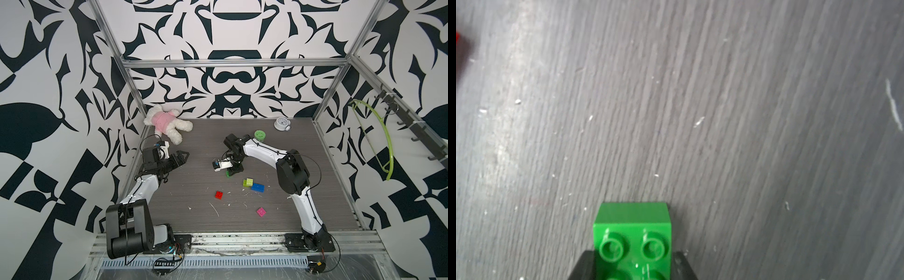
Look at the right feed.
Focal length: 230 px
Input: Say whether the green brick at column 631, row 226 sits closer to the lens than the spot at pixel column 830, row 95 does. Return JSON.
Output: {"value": true}
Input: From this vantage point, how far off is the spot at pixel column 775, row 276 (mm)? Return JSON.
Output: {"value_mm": 126}
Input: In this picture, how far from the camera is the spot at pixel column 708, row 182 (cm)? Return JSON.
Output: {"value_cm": 11.2}
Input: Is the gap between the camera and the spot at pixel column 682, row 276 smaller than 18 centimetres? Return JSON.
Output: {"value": true}
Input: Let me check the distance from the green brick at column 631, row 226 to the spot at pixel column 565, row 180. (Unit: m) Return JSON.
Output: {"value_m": 0.040}
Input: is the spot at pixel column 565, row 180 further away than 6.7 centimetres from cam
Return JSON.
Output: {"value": true}
